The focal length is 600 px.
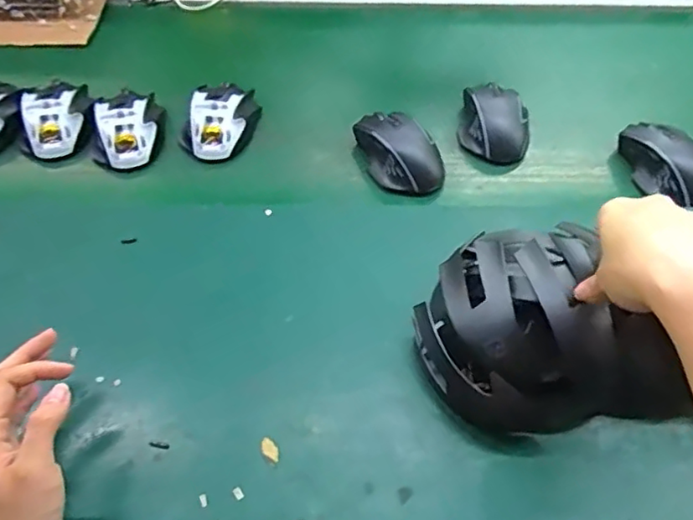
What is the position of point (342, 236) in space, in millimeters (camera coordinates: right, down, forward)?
(-4, -23, 570)

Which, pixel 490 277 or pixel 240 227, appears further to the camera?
pixel 240 227

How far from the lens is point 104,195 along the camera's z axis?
592 mm

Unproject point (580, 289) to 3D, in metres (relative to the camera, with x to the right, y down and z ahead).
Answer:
(0.161, 0.021, 0.410)

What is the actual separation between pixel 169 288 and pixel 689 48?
2.707ft

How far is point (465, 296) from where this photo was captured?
0.450 metres

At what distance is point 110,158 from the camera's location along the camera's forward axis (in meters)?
0.620

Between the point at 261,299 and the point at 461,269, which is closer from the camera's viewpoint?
the point at 461,269

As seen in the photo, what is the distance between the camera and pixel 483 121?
0.634 metres

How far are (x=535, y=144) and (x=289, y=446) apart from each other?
0.427 meters

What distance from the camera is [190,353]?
1.589 feet

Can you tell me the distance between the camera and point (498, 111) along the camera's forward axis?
0.635 metres

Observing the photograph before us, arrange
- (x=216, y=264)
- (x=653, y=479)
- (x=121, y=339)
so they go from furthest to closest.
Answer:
(x=216, y=264) → (x=121, y=339) → (x=653, y=479)

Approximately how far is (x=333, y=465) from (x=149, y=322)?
0.201m

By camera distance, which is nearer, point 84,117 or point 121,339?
point 121,339

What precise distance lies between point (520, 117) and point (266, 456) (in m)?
0.437

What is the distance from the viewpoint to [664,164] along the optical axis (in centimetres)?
59.5

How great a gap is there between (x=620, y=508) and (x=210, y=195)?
43.8 cm

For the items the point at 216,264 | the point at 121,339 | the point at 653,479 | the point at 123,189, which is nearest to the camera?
the point at 653,479

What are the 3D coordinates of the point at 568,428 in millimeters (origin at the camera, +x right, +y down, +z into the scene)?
(162, 122, 434)

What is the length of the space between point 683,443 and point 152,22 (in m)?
0.797

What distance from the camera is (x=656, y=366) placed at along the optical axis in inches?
17.08

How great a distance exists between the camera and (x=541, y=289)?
433 mm
